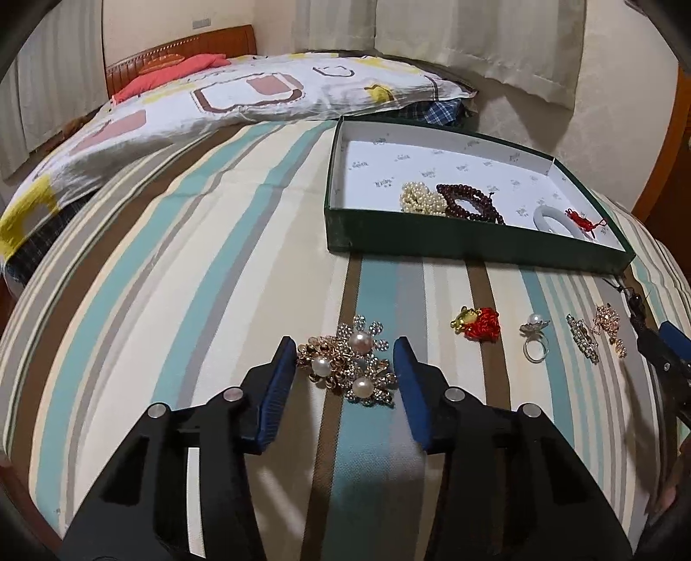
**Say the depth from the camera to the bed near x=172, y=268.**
16.3 centimeters

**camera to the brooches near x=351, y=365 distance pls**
12.5 centimeters

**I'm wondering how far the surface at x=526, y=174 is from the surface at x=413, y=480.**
39.1 centimeters

